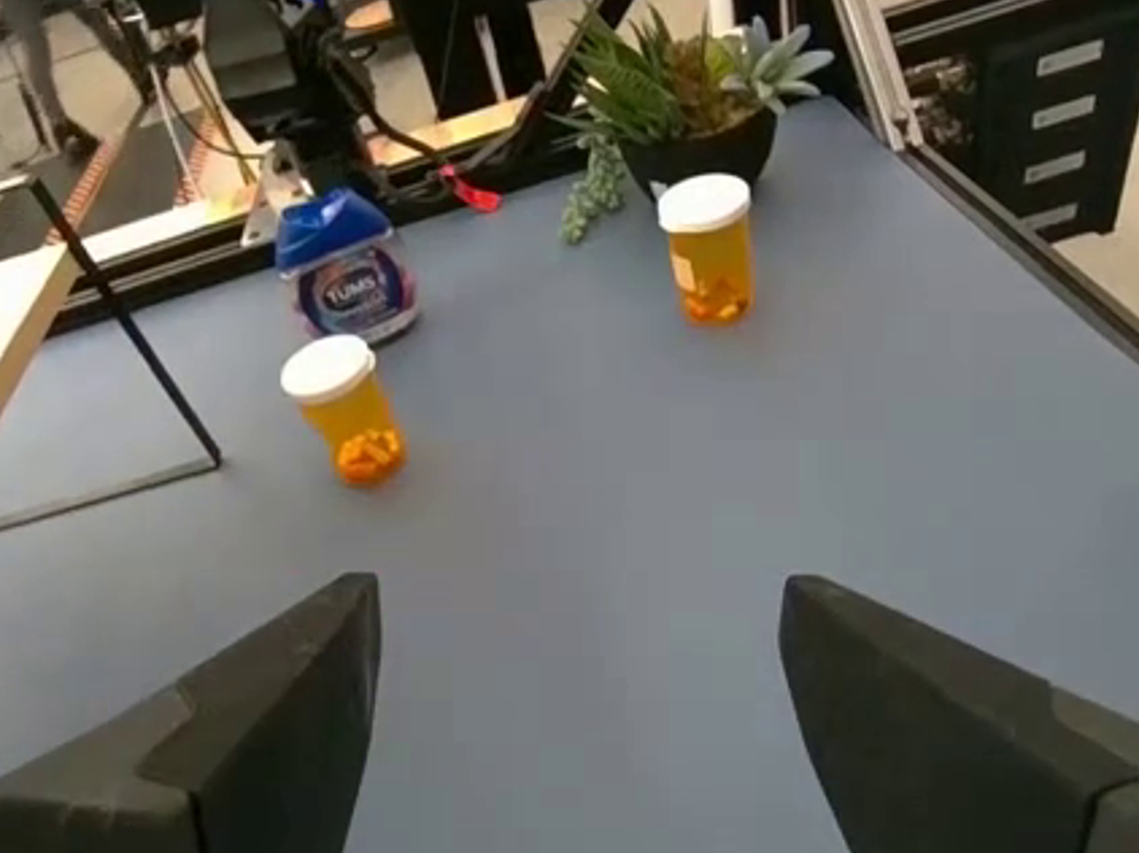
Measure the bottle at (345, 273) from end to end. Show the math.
Physical size ~ 8.7 cm
Edges: (318, 199), (371, 341)
Size in pixels = sqrt((371 - 318)**2 + (341 - 199)**2) = 152 px
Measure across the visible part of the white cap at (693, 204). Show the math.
Physical size ~ 4.5 cm
Edges: (657, 209), (748, 197)
Size in pixels = sqrt((748 - 657)**2 + (209 - 197)**2) = 92 px
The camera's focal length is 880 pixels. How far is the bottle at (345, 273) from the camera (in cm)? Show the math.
Distance from the camera = focal length * physical size / size in pixels = 880 * 8.7 / 152 = 50.4 cm
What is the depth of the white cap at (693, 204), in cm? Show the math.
Distance from the camera = focal length * physical size / size in pixels = 880 * 4.5 / 92 = 43.0 cm
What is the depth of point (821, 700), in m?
0.094
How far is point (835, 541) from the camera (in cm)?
34.4
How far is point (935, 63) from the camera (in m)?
0.621
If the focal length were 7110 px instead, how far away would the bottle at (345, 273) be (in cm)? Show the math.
Distance from the camera = focal length * physical size / size in pixels = 7110 * 8.7 / 152 = 407.0 cm
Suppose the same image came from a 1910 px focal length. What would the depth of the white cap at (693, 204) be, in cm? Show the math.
Distance from the camera = focal length * physical size / size in pixels = 1910 * 4.5 / 92 = 93.4 cm
